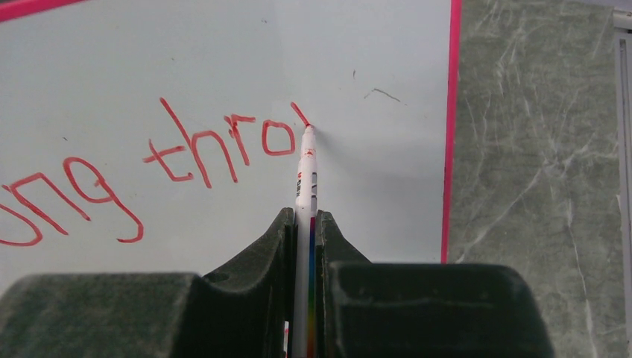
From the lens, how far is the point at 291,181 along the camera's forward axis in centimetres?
20.6

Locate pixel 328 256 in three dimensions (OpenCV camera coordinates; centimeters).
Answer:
(0.2, 2.2, 9.1)

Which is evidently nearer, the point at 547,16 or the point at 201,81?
the point at 201,81

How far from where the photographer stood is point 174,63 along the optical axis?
0.498ft

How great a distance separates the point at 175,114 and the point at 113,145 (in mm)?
38

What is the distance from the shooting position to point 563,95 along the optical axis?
0.405 meters

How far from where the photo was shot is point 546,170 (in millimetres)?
381

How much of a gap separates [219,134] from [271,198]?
56 mm

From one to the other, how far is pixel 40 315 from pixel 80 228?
20.3cm

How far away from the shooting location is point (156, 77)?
0.154 metres

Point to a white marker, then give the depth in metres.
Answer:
(305, 171), 0.158 metres

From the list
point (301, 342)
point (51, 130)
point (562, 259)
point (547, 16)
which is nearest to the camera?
point (301, 342)

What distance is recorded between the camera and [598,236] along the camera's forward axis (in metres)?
0.361

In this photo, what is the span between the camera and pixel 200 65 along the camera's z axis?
155 mm

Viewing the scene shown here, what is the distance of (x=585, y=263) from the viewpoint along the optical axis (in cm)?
35.4

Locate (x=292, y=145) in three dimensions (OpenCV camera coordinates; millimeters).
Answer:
(-17, -19, 191)

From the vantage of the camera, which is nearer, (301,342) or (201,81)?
(301,342)

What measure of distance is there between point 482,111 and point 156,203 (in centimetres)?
37.6
